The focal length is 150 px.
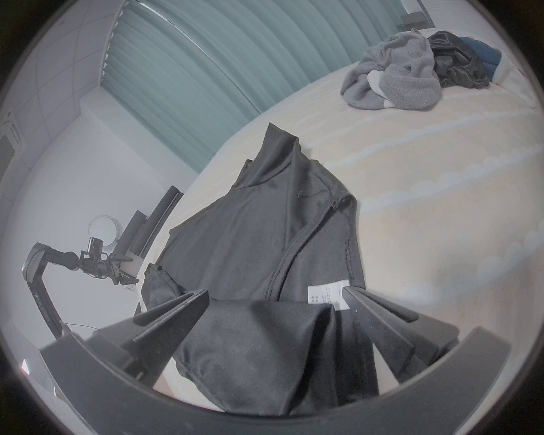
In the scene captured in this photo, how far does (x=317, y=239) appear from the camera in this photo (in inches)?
4.95

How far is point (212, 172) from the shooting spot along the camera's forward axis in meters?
0.729

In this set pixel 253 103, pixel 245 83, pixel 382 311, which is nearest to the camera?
pixel 382 311

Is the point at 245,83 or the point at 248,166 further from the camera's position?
the point at 245,83

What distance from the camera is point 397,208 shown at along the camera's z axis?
3.74 inches

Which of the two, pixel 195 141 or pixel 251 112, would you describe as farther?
pixel 195 141

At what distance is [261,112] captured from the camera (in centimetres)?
133.5

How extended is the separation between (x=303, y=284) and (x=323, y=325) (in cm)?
3.5

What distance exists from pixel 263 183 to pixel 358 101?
237 mm

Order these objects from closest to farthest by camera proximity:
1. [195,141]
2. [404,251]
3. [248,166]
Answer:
1. [404,251]
2. [248,166]
3. [195,141]

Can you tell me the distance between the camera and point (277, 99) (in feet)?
3.874

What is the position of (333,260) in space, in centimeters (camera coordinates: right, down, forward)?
(4.8, 3.4, 10.7)

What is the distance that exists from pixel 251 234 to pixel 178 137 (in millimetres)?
2516

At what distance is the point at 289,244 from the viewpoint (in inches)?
5.37

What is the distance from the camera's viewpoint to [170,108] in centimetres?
143.1

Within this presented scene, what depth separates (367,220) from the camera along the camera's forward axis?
0.108m

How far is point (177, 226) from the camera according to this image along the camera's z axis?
0.497m

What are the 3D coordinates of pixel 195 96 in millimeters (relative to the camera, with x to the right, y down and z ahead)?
(-893, -1413, 1289)

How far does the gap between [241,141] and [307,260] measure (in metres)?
0.758

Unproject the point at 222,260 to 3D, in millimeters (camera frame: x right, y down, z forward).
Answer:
(-68, 59, 193)

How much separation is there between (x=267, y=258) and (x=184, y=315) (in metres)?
0.097

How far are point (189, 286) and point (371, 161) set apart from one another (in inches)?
12.16

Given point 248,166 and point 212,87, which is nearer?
point 248,166
